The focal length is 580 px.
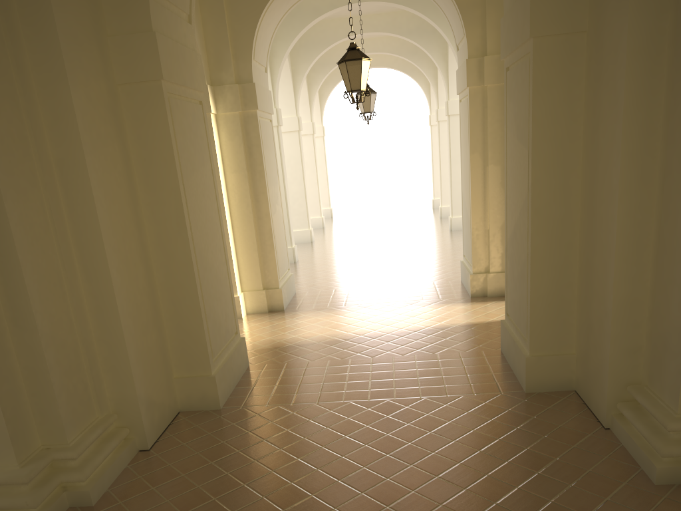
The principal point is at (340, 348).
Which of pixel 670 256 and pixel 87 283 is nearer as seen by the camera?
pixel 670 256

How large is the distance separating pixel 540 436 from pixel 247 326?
602 cm

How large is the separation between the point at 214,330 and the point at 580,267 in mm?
4142

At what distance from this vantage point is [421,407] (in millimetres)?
6393

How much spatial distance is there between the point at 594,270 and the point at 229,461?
3964mm

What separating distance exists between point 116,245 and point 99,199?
46cm

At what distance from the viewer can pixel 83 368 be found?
18.0ft

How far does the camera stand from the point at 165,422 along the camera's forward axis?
646cm

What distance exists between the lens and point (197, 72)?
6.82 metres

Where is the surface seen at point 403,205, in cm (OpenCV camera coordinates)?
(316, -716, 2927)

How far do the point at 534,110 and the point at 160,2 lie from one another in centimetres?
391

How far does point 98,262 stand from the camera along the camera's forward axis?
5.41 m

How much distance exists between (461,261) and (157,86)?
7.48 metres

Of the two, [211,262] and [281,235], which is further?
[281,235]

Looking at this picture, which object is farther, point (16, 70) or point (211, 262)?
point (211, 262)

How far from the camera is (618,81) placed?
4731 millimetres

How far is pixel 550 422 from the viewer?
19.0 ft

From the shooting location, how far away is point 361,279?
13143 millimetres

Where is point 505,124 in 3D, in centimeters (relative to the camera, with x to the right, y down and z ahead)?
(196, -266, 690)

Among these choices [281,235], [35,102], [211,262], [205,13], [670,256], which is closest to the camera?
[670,256]

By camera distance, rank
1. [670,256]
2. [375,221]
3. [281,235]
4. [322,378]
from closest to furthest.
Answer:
[670,256]
[322,378]
[281,235]
[375,221]

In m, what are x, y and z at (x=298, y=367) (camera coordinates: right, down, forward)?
(-0.57, 0.26, 7.98)

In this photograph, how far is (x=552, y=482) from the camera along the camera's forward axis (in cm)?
479
